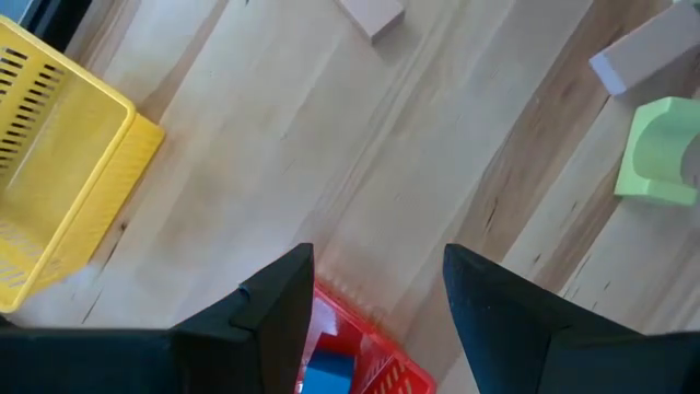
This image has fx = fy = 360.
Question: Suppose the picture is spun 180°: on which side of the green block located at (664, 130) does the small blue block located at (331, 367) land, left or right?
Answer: Right.

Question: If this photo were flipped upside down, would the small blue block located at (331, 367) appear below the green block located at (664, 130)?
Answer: No.

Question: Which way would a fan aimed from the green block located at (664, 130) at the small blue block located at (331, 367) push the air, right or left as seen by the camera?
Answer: Left.

